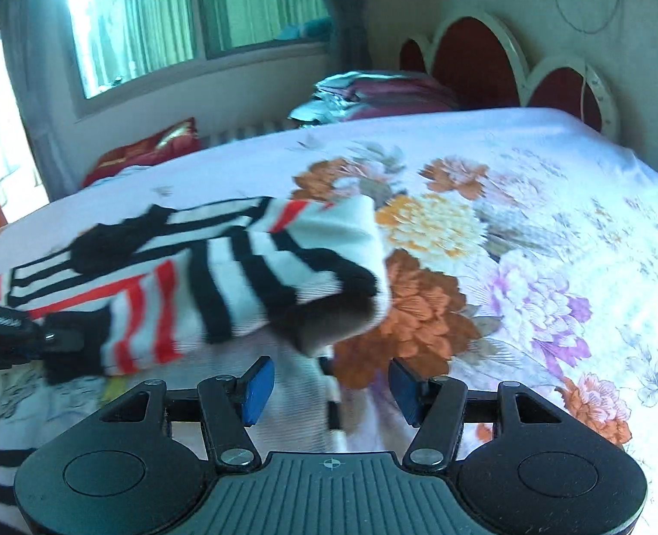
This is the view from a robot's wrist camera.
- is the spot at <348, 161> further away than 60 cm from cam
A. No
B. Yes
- A. No
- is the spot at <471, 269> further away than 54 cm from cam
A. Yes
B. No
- B. No
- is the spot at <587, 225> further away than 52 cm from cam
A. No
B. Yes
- A. No
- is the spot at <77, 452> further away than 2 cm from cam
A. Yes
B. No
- A. Yes
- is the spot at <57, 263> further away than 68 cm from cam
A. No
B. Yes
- A. No
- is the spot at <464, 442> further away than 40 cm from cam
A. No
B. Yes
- A. No
